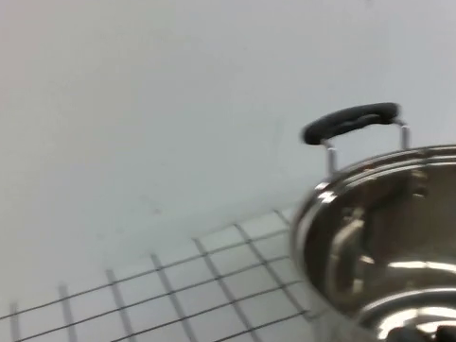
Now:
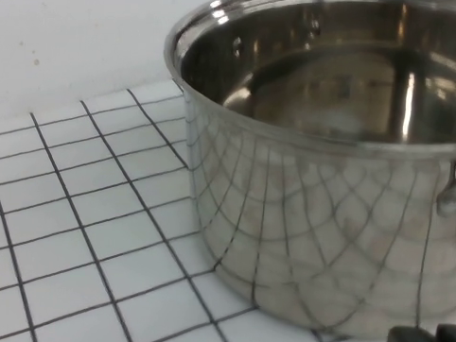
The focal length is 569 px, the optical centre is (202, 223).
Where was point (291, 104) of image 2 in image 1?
[399, 257]
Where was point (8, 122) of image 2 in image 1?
[133, 264]
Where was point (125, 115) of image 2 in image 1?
[237, 254]
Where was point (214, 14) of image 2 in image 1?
[321, 196]
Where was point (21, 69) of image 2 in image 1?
[144, 219]
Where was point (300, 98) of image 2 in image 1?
[407, 252]
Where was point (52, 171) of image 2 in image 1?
[175, 318]
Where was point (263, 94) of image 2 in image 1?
[370, 251]
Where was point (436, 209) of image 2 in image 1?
out of view
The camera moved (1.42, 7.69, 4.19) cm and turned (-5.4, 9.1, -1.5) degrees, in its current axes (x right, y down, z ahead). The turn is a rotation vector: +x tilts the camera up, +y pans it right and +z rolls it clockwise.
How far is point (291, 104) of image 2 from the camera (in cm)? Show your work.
In image 1: (399, 257)
Lens distortion: small
Corrected for the turn = (399, 257) rotated by (5.4, -9.1, 1.5) degrees = (302, 207)
Disparity in y = 207 - 104 = 103 px
Pixels from centre = 207 - 223 = -16 px
Depth = (focal length * move down - pixels from centre * move ahead) / disparity = (569 * 7.69 - (-16) * 4.19) / 103 = (4375.61 - (-67.04)) / 103 = 4442.65 / 103 = 43.1 cm
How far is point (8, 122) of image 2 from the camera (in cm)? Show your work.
In image 1: (133, 264)
Lens distortion: small
Corrected for the turn = (133, 264) rotated by (5.4, -9.1, 1.5) degrees = (39, 208)
Disparity in y = 208 - 122 = 86 px
Pixels from centre = 208 - 223 = -15 px
Depth = (focal length * move down - pixels from centre * move ahead) / disparity = (569 * 7.69 - (-15) * 4.19) / 86 = (4375.61 - (-62.85)) / 86 = 4438.46 / 86 = 51.6 cm
